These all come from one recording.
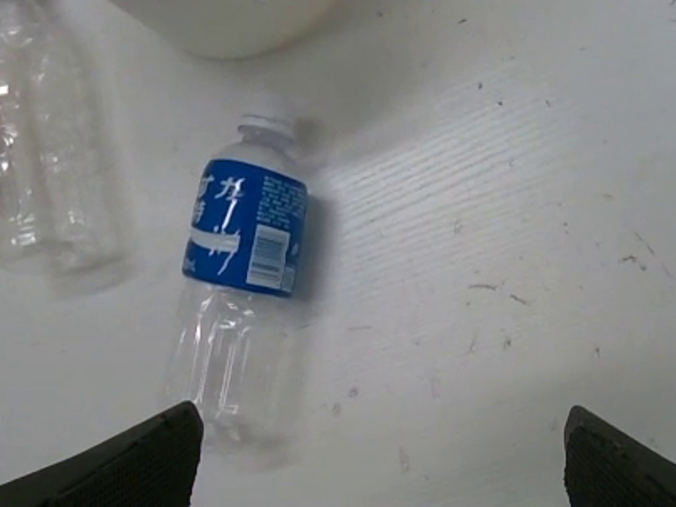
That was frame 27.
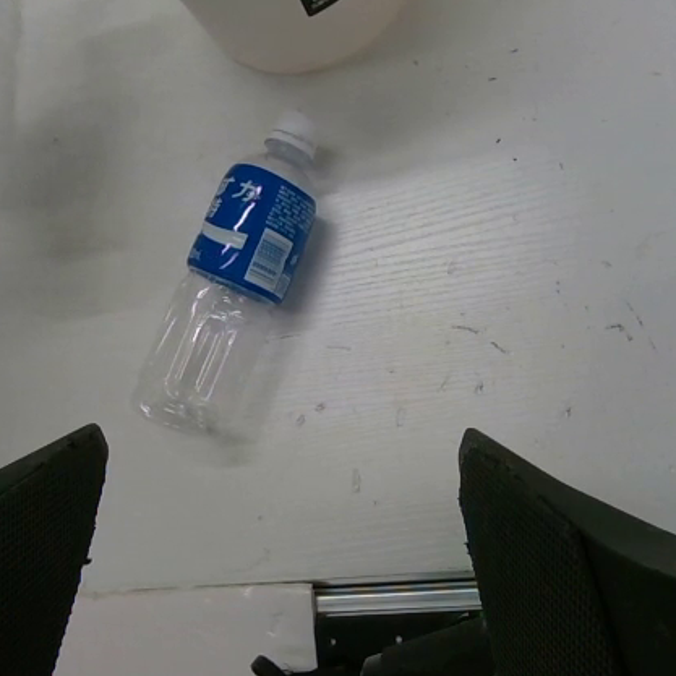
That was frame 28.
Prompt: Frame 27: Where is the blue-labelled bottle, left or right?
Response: Left.

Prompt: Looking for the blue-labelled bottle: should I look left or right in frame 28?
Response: Left.

